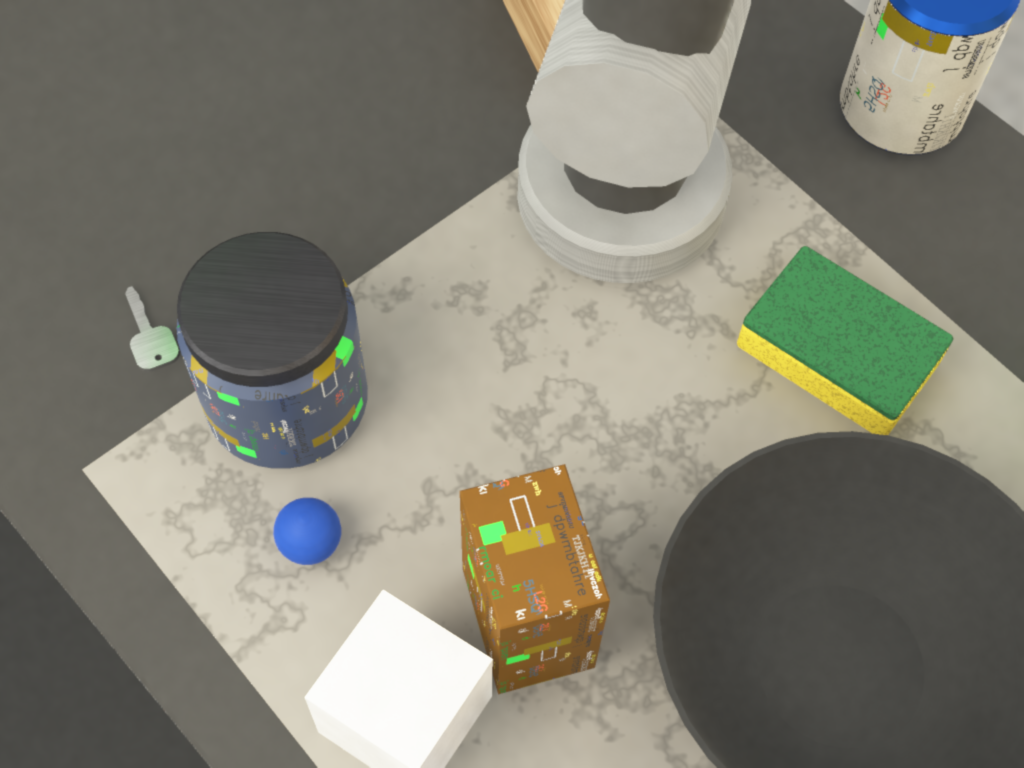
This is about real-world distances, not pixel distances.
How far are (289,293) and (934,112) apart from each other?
379 mm

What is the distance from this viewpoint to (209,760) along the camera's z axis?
2.230ft

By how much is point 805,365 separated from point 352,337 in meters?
0.237

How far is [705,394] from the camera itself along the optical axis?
77.2cm

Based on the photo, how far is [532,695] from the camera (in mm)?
695

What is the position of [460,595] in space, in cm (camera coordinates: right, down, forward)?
(-2.5, 10.4, 71.8)

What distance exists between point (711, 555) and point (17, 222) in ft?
1.404

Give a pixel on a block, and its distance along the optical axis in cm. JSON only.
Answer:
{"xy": [401, 690], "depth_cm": 63.5}

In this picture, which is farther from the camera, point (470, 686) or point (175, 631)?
point (175, 631)

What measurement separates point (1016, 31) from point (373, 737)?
0.767 meters

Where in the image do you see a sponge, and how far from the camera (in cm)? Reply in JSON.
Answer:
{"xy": [843, 341], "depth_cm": 75.6}

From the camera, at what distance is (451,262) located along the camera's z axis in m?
0.809

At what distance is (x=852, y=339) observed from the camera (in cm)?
75.7

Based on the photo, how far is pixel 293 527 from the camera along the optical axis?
0.699 metres

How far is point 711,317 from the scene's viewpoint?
0.795 metres

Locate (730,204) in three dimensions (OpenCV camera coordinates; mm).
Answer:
(124, -102, 830)

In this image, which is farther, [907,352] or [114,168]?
[114,168]

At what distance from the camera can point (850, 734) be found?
0.685 m

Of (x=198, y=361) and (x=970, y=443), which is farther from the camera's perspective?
(x=970, y=443)
